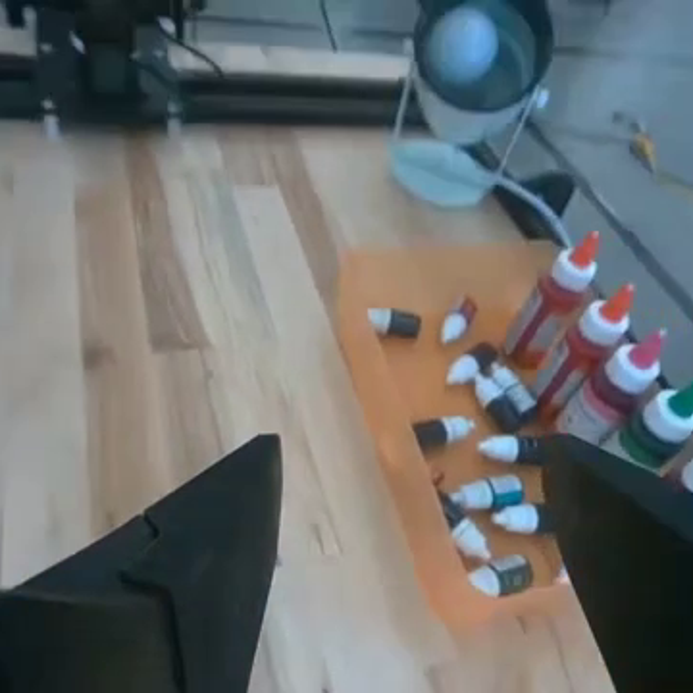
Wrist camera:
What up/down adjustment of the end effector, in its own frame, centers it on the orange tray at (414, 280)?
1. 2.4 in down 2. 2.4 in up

1

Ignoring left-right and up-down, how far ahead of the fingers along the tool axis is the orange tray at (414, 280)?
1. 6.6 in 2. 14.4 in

2

